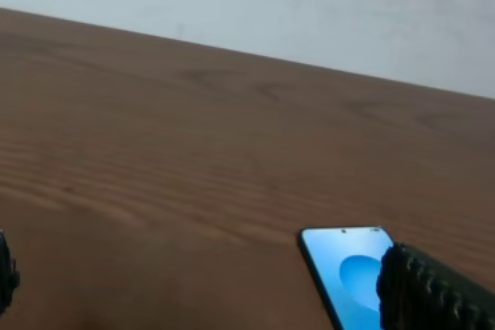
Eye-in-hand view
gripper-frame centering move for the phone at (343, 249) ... right 11 centimetres, down 16 centimetres
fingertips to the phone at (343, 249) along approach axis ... 17 centimetres
